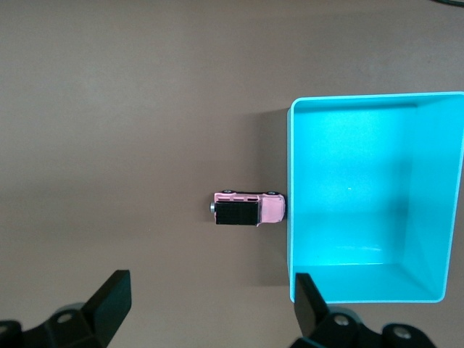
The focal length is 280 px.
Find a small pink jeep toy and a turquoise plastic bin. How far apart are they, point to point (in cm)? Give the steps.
Small pink jeep toy: at (233, 208), depth ≈ 47.1 cm
Turquoise plastic bin: at (375, 159), depth ≈ 49.4 cm
Difference in the image plane ≈ 26.6 cm
Depth difference = 49.4 − 47.1 = 2.3 cm
Total distance = √(difference in the image plane² + depth difference²) = √(26.6² + 2.3²) = 26.7 cm
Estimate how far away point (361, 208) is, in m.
0.513
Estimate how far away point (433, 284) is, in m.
0.452
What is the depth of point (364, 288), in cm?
47.0
